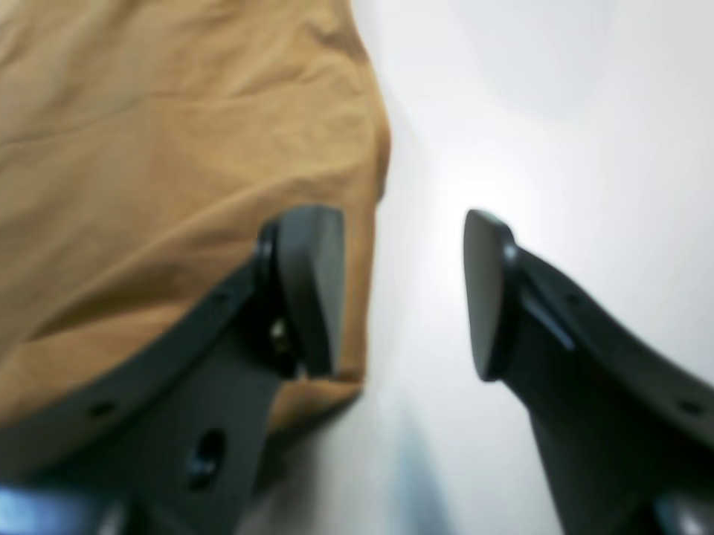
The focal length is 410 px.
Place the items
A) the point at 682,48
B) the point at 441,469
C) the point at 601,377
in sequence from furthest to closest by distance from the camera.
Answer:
the point at 682,48 → the point at 441,469 → the point at 601,377

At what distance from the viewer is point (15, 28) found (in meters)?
0.287

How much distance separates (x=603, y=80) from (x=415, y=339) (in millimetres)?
192

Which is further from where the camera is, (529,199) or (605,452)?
(529,199)

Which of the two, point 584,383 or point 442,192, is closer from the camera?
point 584,383

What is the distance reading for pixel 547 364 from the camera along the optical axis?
0.072 m

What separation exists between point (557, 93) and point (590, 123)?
2.7 cm

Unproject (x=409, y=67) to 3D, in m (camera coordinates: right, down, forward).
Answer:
(0.033, -0.123, 0.248)

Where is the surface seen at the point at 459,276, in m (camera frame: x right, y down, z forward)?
(0.049, 0.004, 0.191)

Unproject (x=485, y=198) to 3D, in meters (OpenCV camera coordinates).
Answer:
(0.067, -0.036, 0.206)

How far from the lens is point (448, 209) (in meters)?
0.206

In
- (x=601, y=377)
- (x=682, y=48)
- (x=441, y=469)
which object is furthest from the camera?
(x=682, y=48)

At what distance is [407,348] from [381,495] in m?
0.059

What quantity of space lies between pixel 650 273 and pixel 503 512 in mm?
126

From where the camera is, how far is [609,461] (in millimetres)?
57

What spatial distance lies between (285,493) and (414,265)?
0.366 feet

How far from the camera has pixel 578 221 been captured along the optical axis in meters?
0.193

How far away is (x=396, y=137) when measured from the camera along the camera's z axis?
0.749ft

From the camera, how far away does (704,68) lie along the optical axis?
0.221 metres

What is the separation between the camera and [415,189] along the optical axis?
0.213m

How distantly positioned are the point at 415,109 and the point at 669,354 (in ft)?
0.589

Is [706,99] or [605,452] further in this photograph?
[706,99]

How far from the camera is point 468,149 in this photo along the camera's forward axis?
8.62 inches
